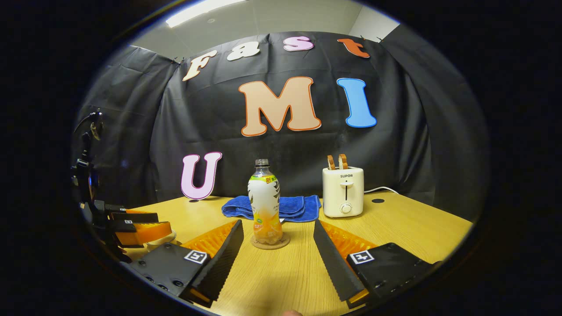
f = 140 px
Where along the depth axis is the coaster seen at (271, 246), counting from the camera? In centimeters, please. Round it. about 27 centimeters
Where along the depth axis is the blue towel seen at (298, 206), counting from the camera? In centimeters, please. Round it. about 49 centimeters
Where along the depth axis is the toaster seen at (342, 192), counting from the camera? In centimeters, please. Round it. about 38 centimeters
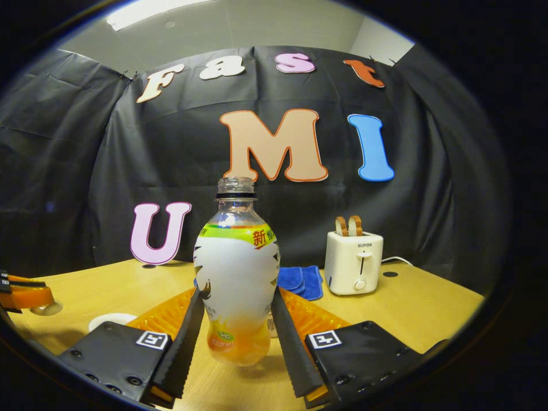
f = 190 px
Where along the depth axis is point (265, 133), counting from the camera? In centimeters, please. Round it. about 62 centimeters
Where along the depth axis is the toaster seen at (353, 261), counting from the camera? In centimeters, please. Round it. about 39 centimeters
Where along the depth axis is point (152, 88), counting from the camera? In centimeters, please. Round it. about 67 centimeters
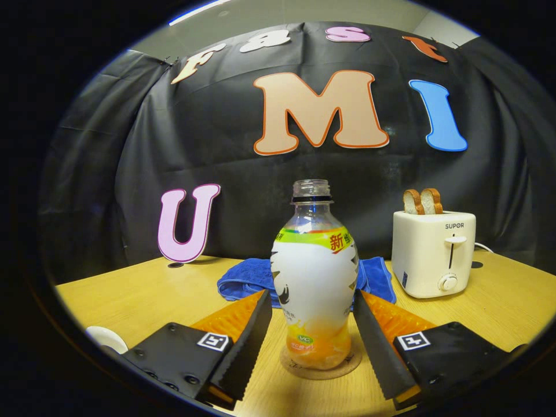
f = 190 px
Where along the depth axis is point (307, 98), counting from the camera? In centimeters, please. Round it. about 45 centimeters
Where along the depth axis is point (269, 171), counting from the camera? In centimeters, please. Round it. about 53 centimeters
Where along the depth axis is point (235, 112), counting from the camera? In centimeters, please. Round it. about 54 centimeters
